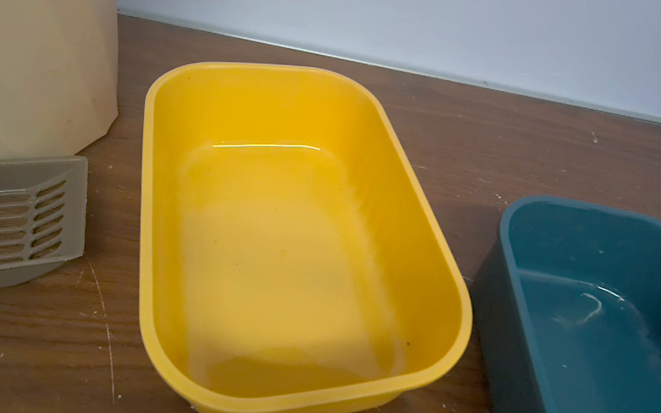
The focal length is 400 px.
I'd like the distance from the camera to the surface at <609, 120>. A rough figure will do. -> roughly 53 centimetres
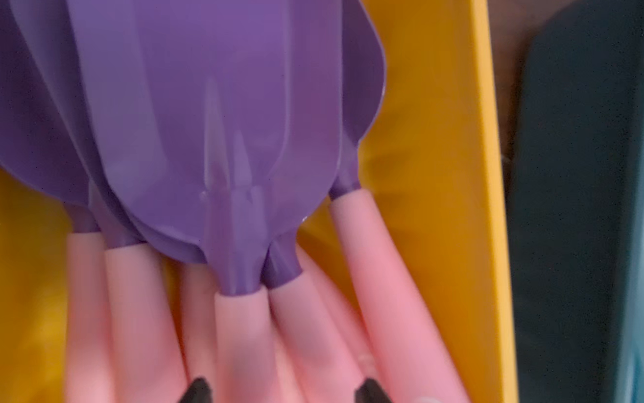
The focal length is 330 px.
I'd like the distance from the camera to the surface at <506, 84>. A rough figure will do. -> roughly 21 centimetres
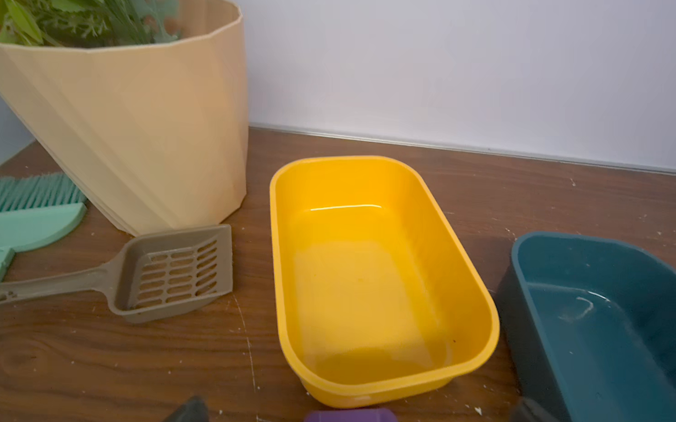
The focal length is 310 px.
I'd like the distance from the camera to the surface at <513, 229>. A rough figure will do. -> roughly 39 centimetres
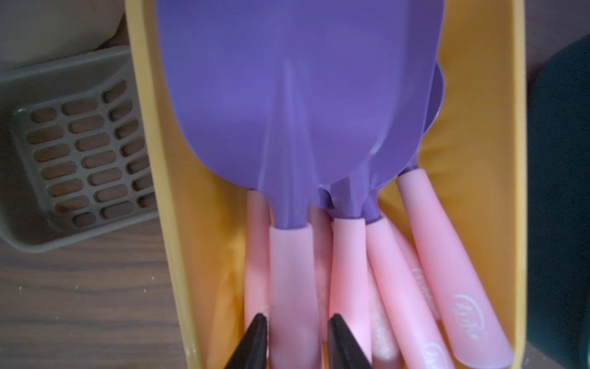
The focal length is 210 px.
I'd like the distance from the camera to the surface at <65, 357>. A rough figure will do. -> roughly 14 centimetres
